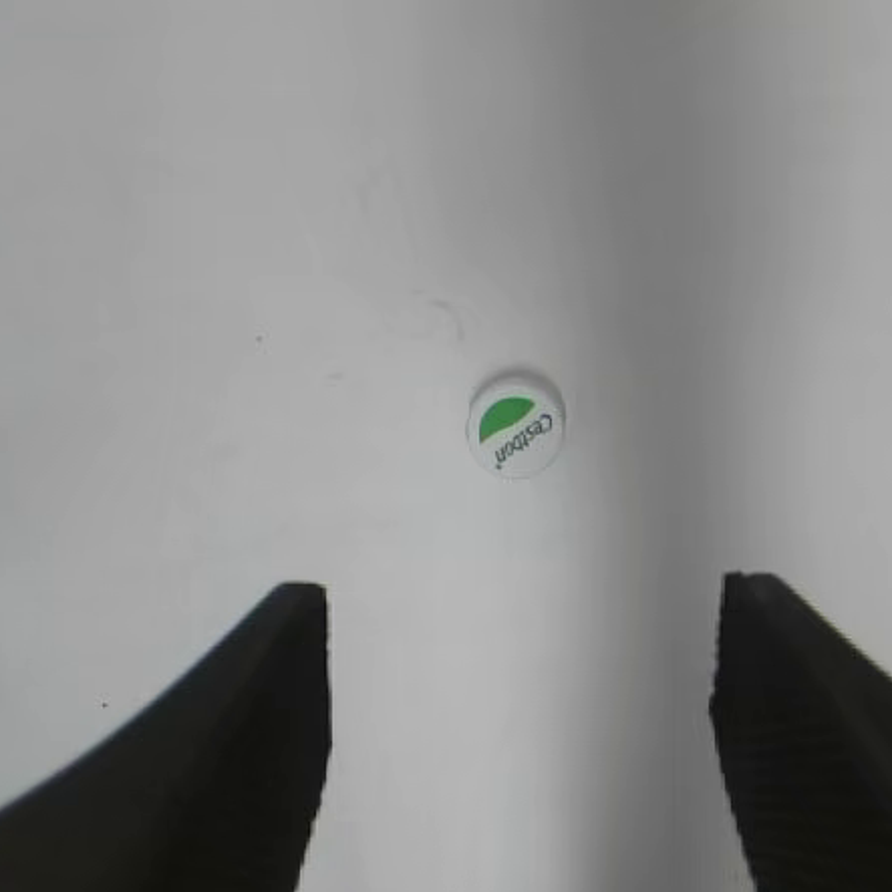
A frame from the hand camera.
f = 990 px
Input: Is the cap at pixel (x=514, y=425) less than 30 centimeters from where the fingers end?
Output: yes
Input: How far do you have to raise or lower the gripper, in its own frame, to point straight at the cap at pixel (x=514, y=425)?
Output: 4.5 centimeters down
